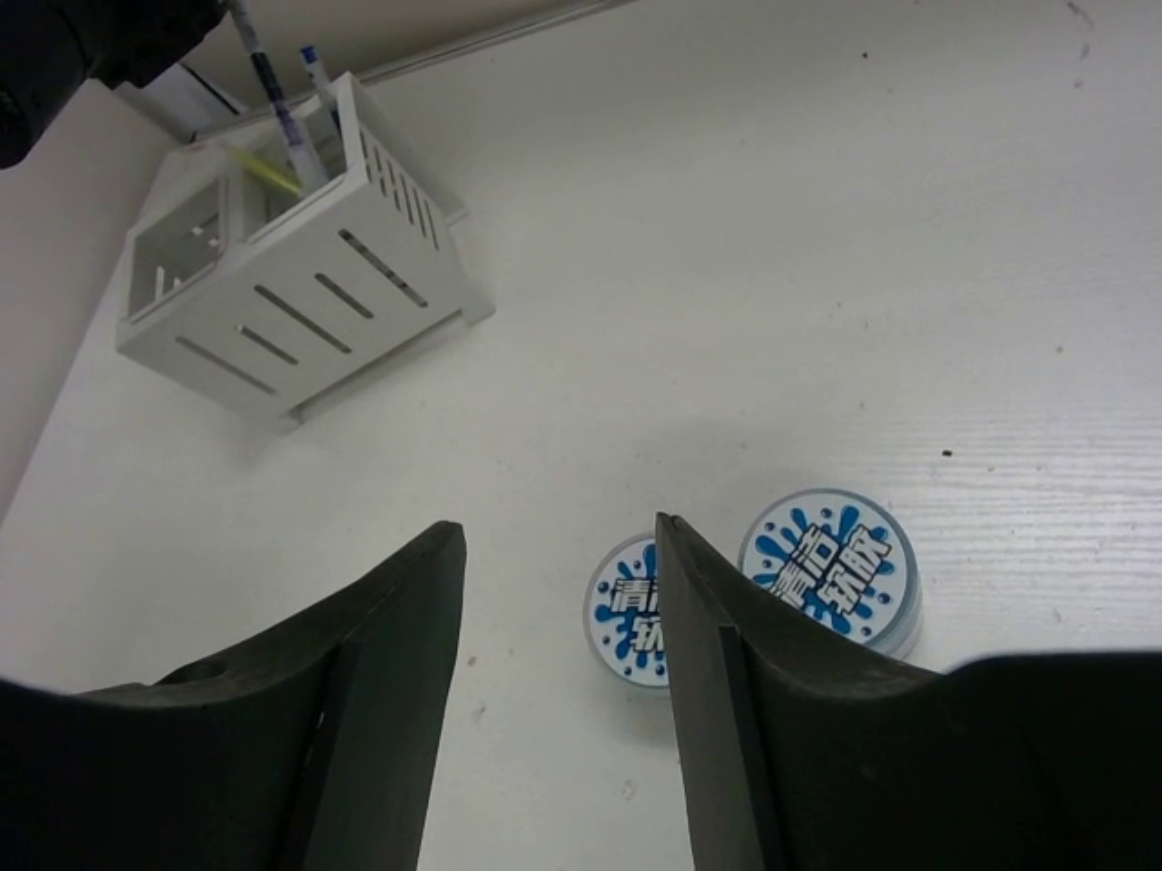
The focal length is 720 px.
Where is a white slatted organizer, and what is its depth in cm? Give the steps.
Pixel: (264, 294)
Opposite edges: (119, 349), (434, 178)
Apparent size = sqrt((434 - 119)**2 + (349 - 178)**2) = 358 px
Physical size ~ 22.1 cm
Depth = focal length * physical size / apparent size = 720 * 22.1 / 358 = 44.4 cm
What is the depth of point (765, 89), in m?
0.453
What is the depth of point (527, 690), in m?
0.365
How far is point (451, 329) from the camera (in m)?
0.490
